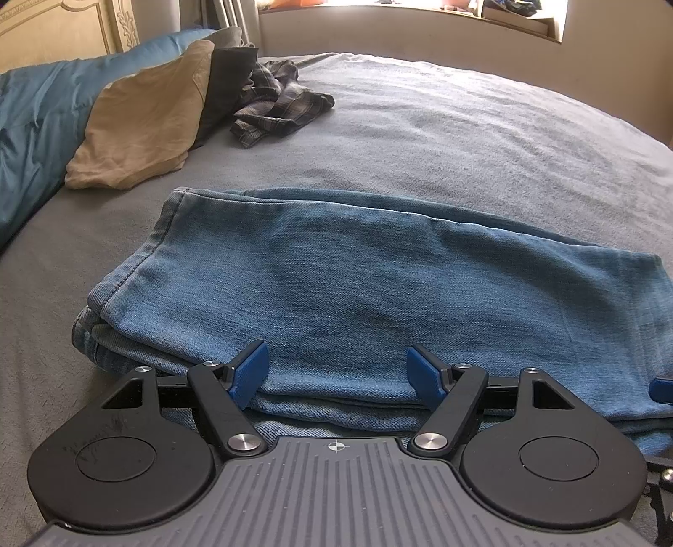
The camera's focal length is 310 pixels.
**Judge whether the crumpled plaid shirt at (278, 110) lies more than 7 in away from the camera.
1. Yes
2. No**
1.

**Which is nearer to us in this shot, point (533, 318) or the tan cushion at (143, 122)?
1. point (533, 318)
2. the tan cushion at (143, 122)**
1.

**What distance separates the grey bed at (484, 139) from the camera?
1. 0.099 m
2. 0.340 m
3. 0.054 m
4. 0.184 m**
2.

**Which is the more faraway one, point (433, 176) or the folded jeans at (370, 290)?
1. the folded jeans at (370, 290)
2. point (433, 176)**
2.

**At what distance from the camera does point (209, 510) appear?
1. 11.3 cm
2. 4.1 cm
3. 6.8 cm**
2.

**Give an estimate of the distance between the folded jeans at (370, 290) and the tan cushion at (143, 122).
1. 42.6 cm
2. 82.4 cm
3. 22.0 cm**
1.

